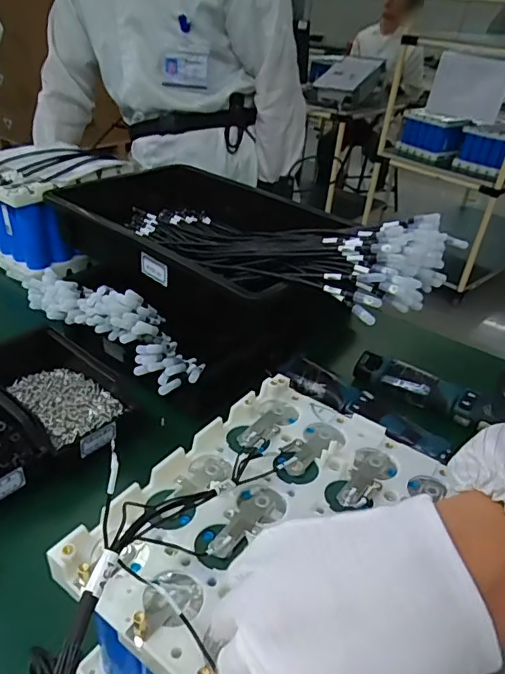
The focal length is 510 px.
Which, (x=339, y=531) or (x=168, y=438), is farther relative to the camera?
(x=168, y=438)

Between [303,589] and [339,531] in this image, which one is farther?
[339,531]

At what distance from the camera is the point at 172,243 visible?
2.480 ft

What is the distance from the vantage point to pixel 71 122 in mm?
1170

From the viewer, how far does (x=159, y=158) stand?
1.124 m

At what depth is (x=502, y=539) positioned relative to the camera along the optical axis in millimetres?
206

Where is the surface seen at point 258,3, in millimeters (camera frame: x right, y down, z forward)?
(10, -596, 954)

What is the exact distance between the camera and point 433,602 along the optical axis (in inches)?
7.44

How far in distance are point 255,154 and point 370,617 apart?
105.3cm

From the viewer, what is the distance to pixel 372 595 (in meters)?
0.191

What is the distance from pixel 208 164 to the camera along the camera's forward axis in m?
1.118

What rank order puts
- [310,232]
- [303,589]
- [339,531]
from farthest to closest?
[310,232] → [339,531] → [303,589]

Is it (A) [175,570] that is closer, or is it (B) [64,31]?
(A) [175,570]

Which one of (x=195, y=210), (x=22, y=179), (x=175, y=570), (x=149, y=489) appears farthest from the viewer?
(x=195, y=210)

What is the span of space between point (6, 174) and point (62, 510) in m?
0.599

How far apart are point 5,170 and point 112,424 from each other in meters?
0.554

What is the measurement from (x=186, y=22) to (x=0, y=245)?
21.04 inches

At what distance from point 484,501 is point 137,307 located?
0.409 m

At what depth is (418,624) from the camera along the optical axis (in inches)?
7.31

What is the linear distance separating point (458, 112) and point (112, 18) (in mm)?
1906

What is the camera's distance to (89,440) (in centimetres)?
51.2

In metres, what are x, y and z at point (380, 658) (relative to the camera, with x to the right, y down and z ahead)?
(0.046, 0.115, 0.180)

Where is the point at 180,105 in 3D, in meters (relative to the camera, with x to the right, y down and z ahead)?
(-0.148, -0.469, 1.064)
